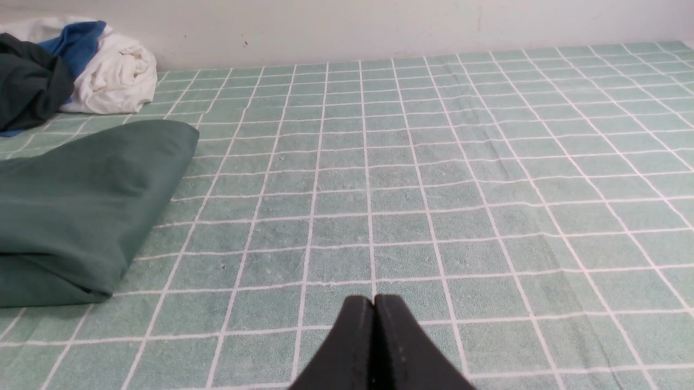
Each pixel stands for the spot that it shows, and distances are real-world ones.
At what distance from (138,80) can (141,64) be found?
0.106 feet

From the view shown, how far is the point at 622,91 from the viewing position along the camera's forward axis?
583 millimetres

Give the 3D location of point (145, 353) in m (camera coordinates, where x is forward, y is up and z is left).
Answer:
(0.296, -0.090, 0.127)

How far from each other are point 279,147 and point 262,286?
8.25 inches

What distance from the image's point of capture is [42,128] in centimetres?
59.2

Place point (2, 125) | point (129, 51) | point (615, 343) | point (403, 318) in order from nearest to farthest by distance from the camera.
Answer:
point (403, 318) < point (615, 343) < point (2, 125) < point (129, 51)

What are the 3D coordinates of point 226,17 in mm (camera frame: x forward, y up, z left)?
(708, 268, 188)

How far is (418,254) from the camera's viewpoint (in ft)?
1.178

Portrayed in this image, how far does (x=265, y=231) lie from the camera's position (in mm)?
393

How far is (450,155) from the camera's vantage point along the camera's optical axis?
47.8 cm

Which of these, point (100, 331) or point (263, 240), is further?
point (263, 240)

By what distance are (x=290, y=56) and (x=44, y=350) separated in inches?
21.47

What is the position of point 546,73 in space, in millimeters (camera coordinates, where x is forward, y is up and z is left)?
(644, 171, -247)

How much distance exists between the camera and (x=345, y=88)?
2.122 feet

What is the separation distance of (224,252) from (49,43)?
510mm

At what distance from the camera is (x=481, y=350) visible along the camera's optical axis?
0.936 ft

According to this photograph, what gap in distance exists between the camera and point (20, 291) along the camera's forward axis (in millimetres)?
325

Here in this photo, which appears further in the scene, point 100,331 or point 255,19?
point 255,19

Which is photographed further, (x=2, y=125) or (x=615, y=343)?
(x=2, y=125)

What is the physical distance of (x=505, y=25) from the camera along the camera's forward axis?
2.318ft

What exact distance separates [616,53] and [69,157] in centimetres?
68.5

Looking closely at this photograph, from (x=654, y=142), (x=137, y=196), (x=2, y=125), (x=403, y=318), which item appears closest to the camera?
(x=403, y=318)

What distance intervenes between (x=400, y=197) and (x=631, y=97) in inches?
13.11
